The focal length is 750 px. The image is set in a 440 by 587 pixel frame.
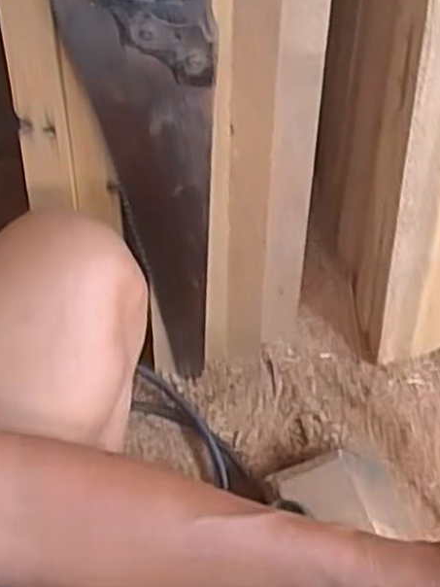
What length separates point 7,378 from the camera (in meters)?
0.48

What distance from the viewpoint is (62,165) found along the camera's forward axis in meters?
0.59

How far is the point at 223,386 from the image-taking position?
2.589 feet

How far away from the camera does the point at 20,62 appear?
52.6 centimetres

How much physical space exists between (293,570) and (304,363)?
1.180ft

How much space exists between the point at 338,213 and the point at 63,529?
52.1 centimetres

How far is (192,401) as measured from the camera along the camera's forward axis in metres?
0.78

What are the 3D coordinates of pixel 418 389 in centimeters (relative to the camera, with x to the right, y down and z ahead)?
(20.4, 9.4, 81.6)

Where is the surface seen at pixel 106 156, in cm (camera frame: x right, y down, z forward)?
(-9.2, -11.2, 59.8)

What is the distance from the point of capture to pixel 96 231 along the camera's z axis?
0.50 metres

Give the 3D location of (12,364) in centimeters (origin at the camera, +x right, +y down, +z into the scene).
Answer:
(-13.0, 4.3, 47.8)

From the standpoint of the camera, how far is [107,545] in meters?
0.44

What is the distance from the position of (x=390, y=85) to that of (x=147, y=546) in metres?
0.45

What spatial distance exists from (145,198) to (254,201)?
0.09m

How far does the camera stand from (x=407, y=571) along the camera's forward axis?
0.48 meters

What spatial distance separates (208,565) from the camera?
0.46 metres

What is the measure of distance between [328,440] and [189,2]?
469 millimetres

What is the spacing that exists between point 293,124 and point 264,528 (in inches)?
12.00
